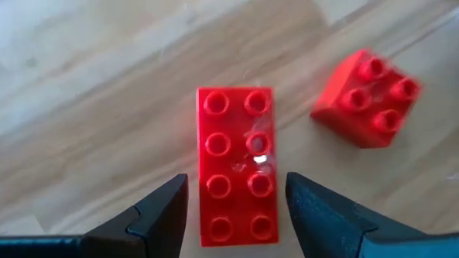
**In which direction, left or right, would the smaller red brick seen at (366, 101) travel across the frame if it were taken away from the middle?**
right

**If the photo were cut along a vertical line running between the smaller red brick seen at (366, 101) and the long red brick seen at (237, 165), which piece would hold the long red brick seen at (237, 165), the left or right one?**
left

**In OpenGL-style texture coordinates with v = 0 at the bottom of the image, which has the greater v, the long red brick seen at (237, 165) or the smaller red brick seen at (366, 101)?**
the smaller red brick

